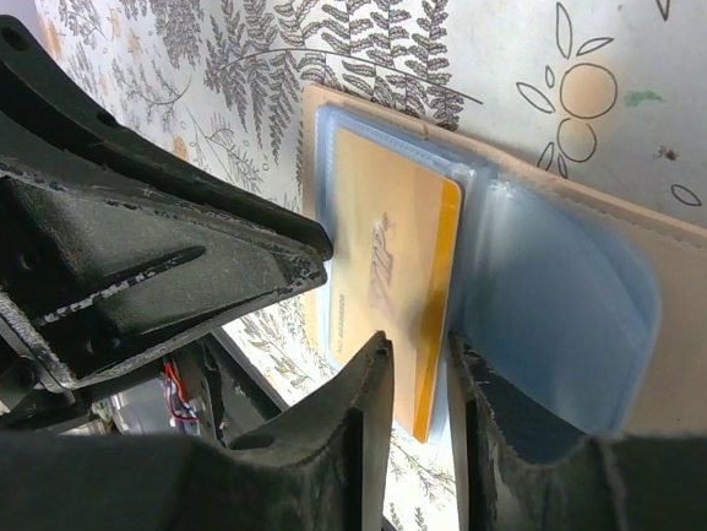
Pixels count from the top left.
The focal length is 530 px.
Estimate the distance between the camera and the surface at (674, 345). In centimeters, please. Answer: 10.1cm.
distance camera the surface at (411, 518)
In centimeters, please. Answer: 21.4cm from the camera.
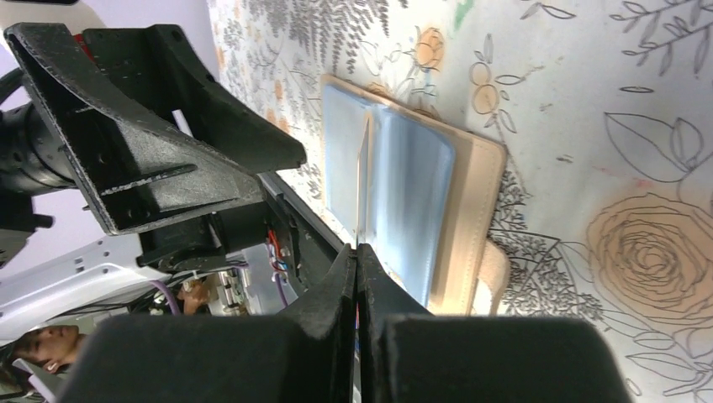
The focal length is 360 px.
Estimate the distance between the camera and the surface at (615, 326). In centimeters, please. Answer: 11.9cm.
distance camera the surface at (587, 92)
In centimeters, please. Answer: 10.9cm from the camera.
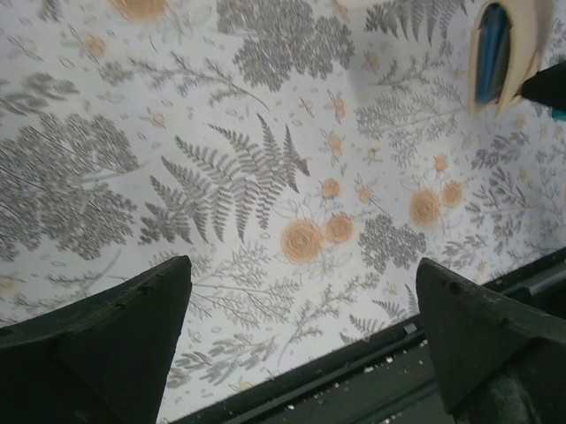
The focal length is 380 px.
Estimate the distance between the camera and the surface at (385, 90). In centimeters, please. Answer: 37.7cm.
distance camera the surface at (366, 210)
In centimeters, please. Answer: 37.4cm from the camera.
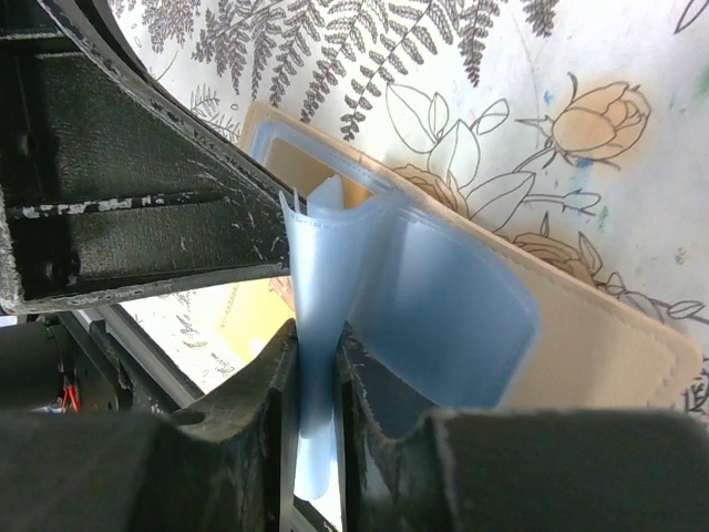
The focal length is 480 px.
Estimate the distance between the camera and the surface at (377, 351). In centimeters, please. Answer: 14.0cm.
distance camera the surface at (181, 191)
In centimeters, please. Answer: 12.1cm from the camera.
